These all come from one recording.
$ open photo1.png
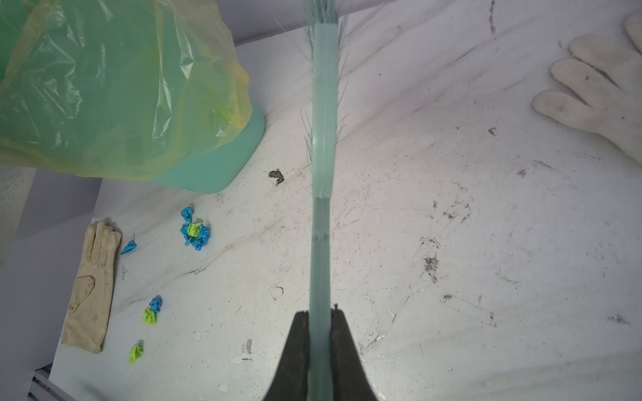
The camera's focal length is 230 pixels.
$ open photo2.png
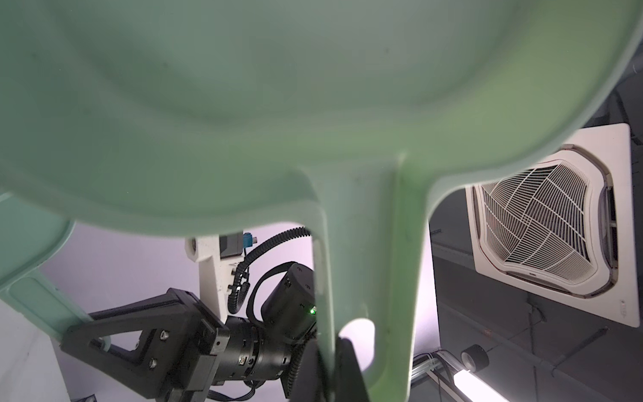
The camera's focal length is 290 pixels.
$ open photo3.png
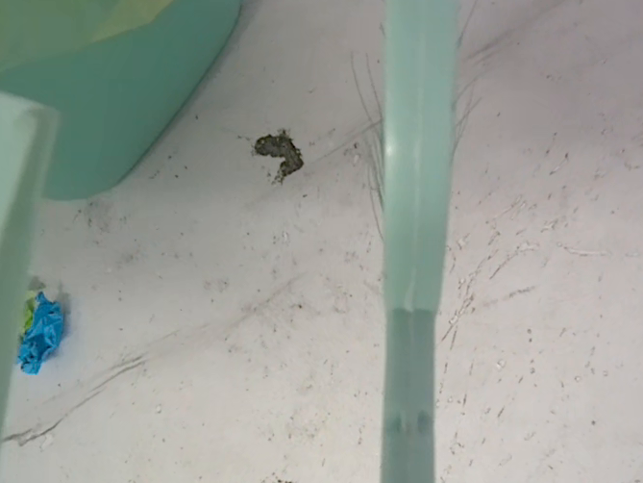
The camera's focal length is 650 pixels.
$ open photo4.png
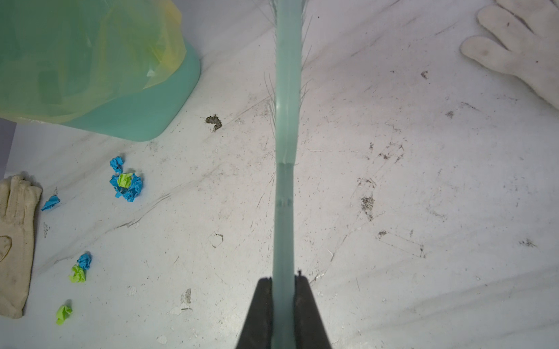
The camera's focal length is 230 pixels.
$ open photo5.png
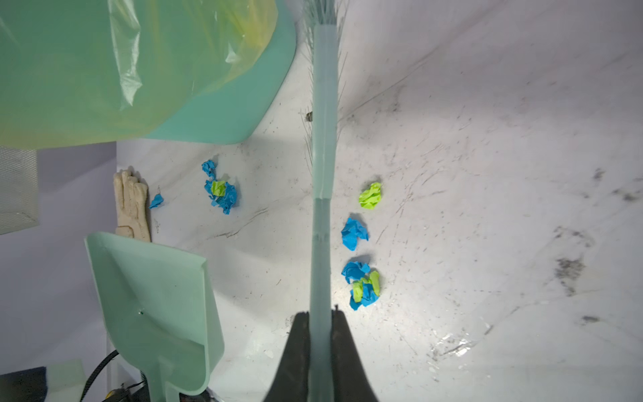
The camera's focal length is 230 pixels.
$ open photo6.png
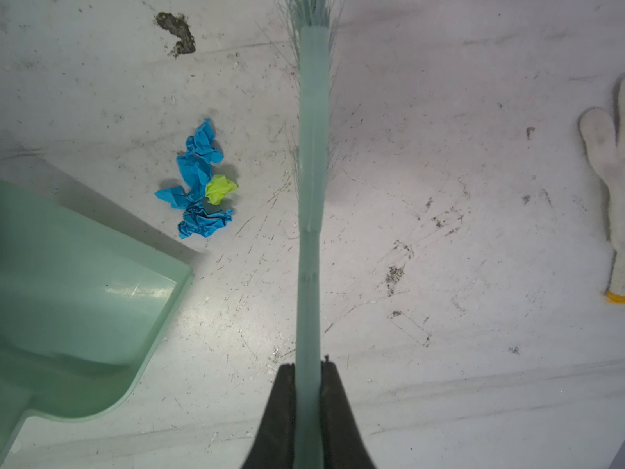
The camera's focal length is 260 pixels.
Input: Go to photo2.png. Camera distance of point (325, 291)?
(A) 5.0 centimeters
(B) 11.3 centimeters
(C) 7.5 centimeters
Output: C
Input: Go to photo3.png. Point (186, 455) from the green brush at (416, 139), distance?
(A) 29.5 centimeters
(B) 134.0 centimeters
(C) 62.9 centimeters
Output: A
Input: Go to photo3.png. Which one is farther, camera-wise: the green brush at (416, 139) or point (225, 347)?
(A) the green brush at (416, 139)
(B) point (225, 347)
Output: B
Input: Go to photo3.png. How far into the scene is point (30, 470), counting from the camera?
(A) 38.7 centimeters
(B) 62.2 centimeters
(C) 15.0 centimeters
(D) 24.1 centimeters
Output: A
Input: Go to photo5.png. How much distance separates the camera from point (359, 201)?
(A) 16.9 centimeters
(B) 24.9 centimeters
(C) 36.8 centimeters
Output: B
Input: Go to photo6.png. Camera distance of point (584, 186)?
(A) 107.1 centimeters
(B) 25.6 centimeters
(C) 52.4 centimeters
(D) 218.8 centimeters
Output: B
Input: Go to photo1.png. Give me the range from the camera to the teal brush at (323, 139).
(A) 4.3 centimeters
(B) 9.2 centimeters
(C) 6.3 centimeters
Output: B
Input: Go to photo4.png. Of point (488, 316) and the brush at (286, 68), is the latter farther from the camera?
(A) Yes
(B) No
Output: B
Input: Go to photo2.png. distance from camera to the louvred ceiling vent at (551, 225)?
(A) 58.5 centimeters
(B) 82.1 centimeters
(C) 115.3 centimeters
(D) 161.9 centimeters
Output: D
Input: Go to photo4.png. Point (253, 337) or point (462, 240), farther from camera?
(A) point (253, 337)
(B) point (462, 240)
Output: B
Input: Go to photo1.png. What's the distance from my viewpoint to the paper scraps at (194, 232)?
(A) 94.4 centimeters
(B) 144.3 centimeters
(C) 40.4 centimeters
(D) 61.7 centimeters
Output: C
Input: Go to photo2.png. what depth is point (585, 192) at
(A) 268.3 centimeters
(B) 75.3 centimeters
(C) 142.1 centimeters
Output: C
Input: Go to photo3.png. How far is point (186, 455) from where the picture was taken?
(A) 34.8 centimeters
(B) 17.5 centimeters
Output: A
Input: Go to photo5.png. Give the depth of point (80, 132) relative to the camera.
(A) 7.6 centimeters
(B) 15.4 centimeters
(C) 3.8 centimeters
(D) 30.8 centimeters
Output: B
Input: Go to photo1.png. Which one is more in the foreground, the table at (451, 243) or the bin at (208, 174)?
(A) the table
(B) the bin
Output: A
